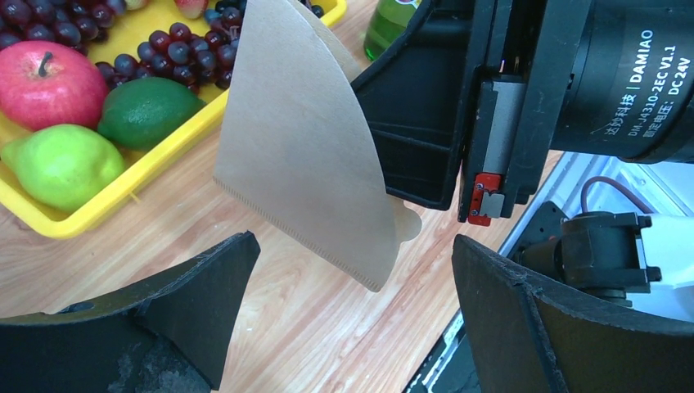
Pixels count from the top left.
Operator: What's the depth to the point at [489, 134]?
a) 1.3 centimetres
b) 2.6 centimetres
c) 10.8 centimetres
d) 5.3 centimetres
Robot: c
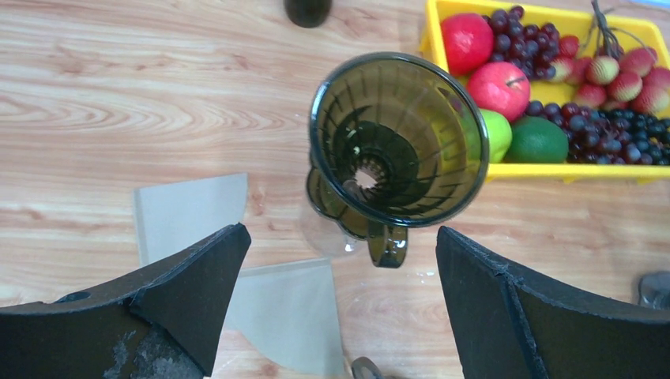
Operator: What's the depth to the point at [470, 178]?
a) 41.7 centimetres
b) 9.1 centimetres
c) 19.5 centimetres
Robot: c
